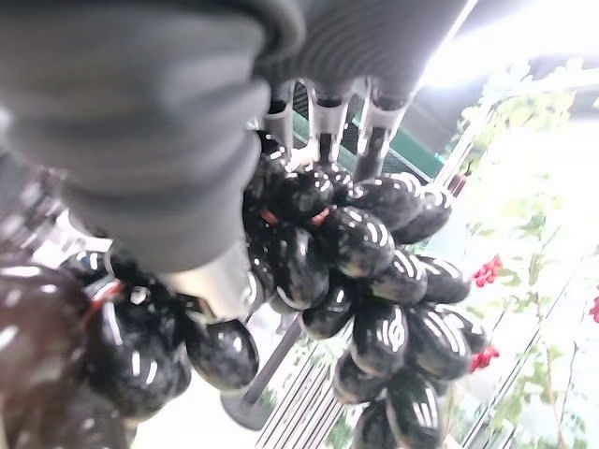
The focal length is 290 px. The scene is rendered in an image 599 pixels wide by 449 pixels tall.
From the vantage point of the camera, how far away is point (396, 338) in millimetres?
90

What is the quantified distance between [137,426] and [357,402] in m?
0.069

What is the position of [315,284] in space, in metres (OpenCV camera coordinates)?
(0.010, 0.014, 0.092)

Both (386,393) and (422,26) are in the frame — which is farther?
(386,393)

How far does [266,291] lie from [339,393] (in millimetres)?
46

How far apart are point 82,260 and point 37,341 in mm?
44

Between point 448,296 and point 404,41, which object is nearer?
point 404,41

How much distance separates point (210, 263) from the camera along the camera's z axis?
6.1 centimetres

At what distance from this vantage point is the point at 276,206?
102 millimetres

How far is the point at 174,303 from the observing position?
0.261 feet

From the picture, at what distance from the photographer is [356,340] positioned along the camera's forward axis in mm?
93

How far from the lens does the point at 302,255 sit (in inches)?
3.59

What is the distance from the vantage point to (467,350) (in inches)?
3.56

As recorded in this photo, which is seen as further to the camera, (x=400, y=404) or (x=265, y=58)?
(x=400, y=404)

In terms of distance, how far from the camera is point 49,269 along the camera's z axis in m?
0.094

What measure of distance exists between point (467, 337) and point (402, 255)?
0.110 ft

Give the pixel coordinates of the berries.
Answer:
(356, 242)

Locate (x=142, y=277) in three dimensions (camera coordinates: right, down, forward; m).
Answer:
(-0.038, 0.010, 0.078)
